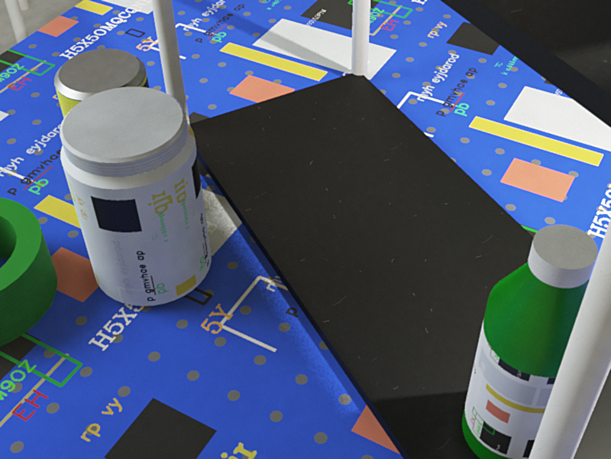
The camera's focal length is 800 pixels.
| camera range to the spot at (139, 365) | 54.3 cm |
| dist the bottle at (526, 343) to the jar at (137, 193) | 25.0 cm |
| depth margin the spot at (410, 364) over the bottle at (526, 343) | 13.2 cm |
